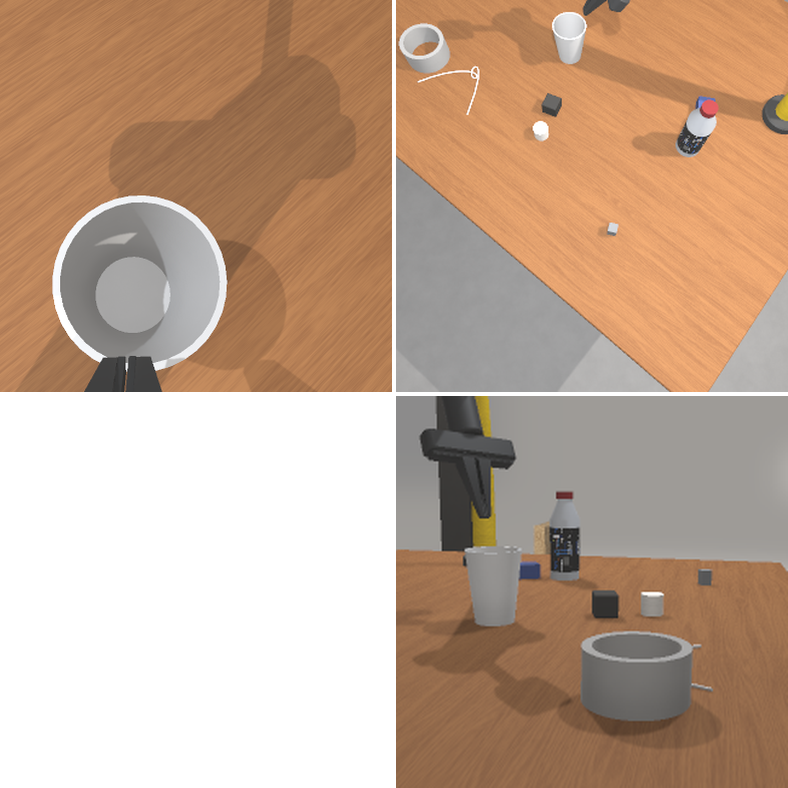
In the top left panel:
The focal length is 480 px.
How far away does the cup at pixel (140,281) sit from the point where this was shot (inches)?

Approx. 11.1 inches

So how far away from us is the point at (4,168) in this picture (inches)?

Approx. 11.4 inches

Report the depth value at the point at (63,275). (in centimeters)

Approx. 19.5 centimeters

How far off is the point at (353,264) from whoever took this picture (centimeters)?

Approx. 31.1 centimeters

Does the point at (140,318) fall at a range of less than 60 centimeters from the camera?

Yes

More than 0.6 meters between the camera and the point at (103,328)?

No

